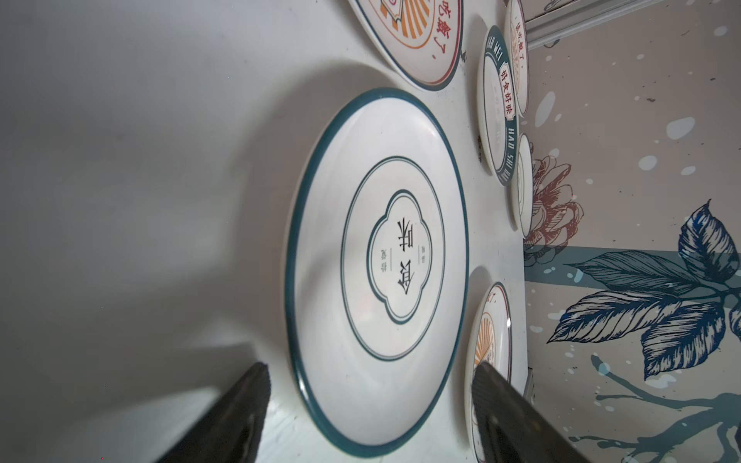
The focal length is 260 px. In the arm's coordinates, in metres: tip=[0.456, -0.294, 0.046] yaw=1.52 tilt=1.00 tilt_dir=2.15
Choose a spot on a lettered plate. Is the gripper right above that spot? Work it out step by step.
Lettered plate: pixel (376, 249)
Where the gripper would land: (322, 358)
Gap right in the image: about 0.044 m
Gap up in the image: about 0.041 m
Image right, in the arm's axes = (cos(yaw), sin(yaw)) = (cos(1.52), sin(1.52)) = (0.051, 0.999)
Image up, in the arm's axes = (-sin(yaw), cos(yaw)) = (-0.999, 0.051)
Move = gap right * image right + gap up * image up = 0.044 * (0.051, 0.999) + 0.041 * (-0.999, 0.051) = (-0.039, 0.046) m
Goal = tip + move = (0.456, -0.294) + (-0.039, 0.046) = (0.417, -0.248) m
Distance to move = sqrt((-0.039)^2 + 0.046^2) = 0.060 m
Lined up (within 0.02 m)? 0.060 >= 0.02, so no
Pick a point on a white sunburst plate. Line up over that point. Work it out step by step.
White sunburst plate: pixel (490, 344)
Where the gripper would land: (322, 358)
Gap right in the image: about 0.288 m
Gap up in the image: about -0.078 m, after correcting for the viewing angle (in raw pixels, the point is above the landing spot)
Image right, in the arm's axes = (cos(yaw), sin(yaw)) = (cos(1.52), sin(1.52)) = (0.051, 0.999)
Image up, in the arm's axes = (-sin(yaw), cos(yaw)) = (-0.999, 0.051)
Move = gap right * image right + gap up * image up = 0.288 * (0.051, 0.999) + (-0.078) * (-0.999, 0.051) = (0.093, 0.284) m
Goal = tip + move = (0.456, -0.294) + (0.093, 0.284) = (0.549, -0.010) m
Distance to move = sqrt(0.093^2 + 0.284^2) = 0.299 m
Lined up already (within 0.02 m)? 0.299 >= 0.02, so no
